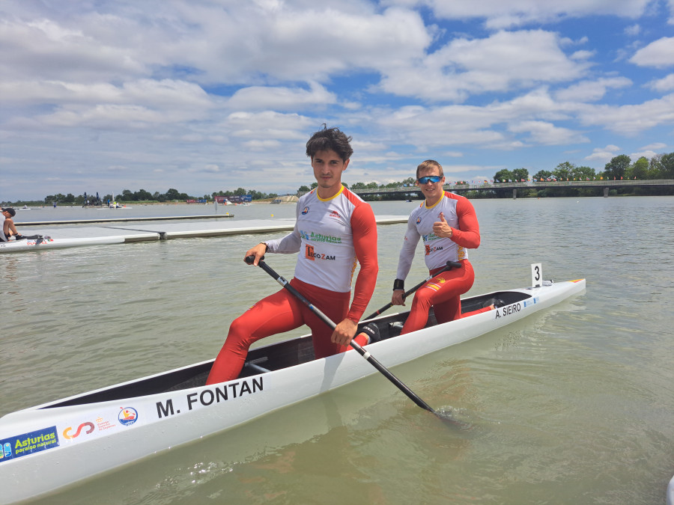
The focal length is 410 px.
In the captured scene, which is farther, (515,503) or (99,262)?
(99,262)

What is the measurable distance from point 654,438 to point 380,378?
2613 millimetres

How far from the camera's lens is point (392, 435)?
3.78 meters

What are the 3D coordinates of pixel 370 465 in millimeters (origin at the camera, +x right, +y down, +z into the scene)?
(270, 1730, 3326)

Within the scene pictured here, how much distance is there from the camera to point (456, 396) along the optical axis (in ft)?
15.0

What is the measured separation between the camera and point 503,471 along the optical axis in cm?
322

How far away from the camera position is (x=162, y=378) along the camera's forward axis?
3793mm

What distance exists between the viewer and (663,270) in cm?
1131

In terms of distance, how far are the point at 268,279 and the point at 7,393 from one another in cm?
698

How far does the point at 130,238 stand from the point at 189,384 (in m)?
17.9

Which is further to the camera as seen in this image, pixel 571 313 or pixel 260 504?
pixel 571 313

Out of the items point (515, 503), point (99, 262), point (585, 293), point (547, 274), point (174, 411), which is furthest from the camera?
point (99, 262)

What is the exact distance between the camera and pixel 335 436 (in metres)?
3.77

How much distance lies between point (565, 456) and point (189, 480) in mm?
3042

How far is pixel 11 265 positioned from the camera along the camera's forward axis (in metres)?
13.9

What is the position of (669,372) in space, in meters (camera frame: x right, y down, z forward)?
(4.05, 1.47, 5.00)

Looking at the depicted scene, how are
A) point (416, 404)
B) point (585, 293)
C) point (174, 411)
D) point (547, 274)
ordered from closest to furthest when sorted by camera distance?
1. point (174, 411)
2. point (416, 404)
3. point (585, 293)
4. point (547, 274)

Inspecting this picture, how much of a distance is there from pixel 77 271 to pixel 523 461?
13.0 metres

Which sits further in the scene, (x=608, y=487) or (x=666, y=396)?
(x=666, y=396)

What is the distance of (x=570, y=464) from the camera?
3299 mm

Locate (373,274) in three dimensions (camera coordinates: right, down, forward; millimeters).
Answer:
(321, 192, 3621)

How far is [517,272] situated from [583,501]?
968 centimetres

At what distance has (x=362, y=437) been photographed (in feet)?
12.3
